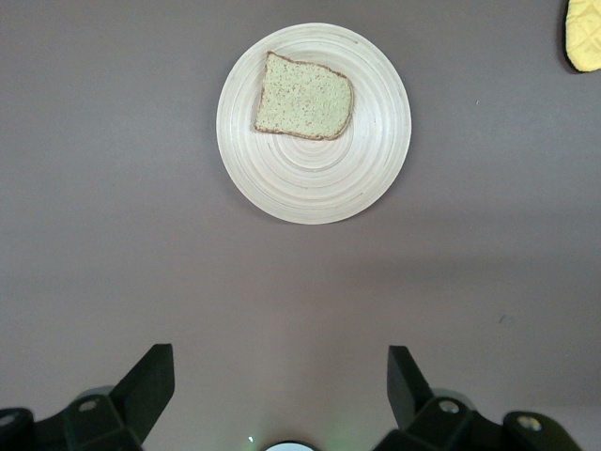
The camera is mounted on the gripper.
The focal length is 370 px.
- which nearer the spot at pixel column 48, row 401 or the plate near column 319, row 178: The plate near column 319, row 178
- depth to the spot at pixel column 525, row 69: 57.6 cm
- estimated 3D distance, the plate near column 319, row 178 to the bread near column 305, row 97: 12.9 cm
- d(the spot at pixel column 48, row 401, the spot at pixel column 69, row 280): 25.3 cm
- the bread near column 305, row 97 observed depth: 56.0 cm
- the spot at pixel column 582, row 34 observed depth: 55.0 cm
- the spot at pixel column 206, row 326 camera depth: 66.3 cm
